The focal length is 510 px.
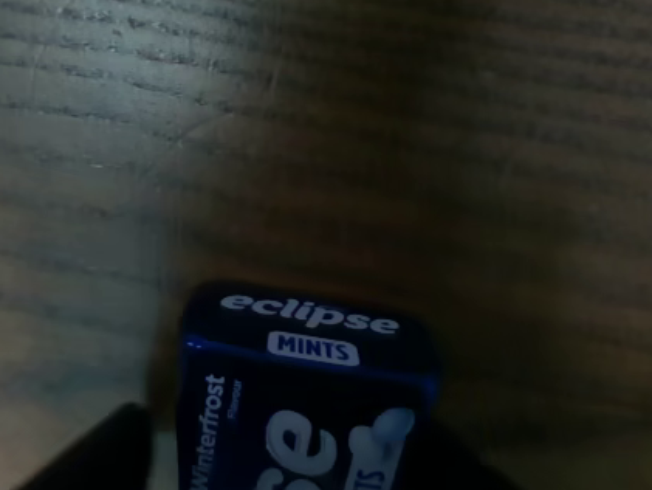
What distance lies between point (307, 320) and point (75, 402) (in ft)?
0.170

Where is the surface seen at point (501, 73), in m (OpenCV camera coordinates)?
(0.026, -0.026, 0.080)

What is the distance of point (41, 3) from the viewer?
73 millimetres

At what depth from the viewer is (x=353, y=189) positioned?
3.32 inches

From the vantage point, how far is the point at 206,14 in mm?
75

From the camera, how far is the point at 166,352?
9.1 centimetres

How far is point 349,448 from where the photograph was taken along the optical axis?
7.6cm

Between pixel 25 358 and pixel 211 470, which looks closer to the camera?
pixel 211 470

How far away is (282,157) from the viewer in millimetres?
82

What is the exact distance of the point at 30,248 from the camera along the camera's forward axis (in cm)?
8.4

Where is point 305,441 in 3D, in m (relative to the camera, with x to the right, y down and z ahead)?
(-0.003, 0.029, 0.075)

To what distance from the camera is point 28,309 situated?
0.087m

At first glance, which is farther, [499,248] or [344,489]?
[499,248]

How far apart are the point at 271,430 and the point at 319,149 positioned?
1.73 inches

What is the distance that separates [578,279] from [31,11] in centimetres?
9.9

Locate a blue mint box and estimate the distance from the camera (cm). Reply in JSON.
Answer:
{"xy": [305, 419], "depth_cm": 7.4}

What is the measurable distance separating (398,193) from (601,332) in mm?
45
